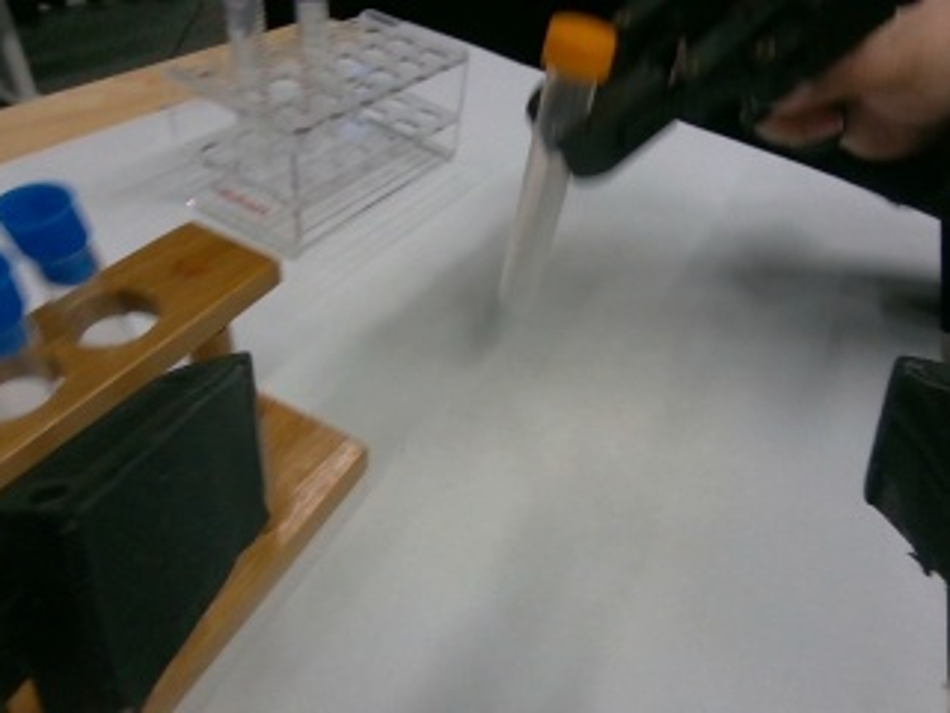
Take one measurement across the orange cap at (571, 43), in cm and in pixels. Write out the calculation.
True size ~ 2.0 cm
Endpoints: (548, 38), (612, 54)
Size in pixels = sqrt((612 - 548)**2 + (54 - 38)**2) = 66 px
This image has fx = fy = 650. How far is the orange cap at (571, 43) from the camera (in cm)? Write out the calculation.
Depth = focal length * true size / size in pixels = 650 * 2.0 / 66 = 19.7 cm
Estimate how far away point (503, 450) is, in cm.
26.7
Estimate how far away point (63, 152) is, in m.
0.367
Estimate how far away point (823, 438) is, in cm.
30.2
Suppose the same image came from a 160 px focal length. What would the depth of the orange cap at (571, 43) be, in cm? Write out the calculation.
Depth = focal length * true size / size in pixels = 160 * 2.0 / 66 = 4.8 cm
